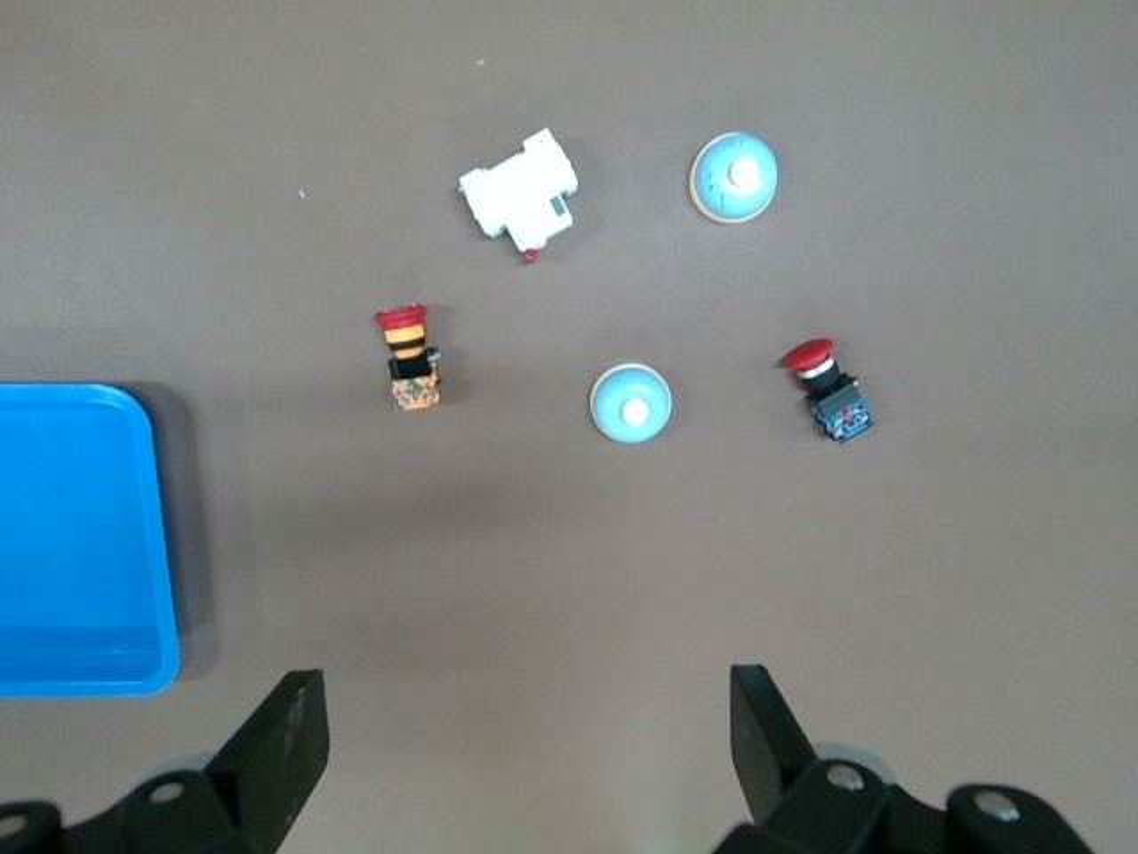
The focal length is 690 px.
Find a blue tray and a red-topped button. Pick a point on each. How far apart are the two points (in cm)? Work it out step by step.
Blue tray: at (89, 630), depth ≈ 59.0 cm
Red-topped button: at (815, 351), depth ≈ 52.4 cm
Offset in the image plane ≈ 64.7 cm
Depth offset = 59.0 − 52.4 = 6.6 cm
Straight-line distance = √(offset in the image plane² + depth offset²) = √(64.7² + 6.6²) = 65.0 cm
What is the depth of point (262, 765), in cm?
11.9
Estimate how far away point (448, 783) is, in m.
0.62
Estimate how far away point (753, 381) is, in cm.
55.2
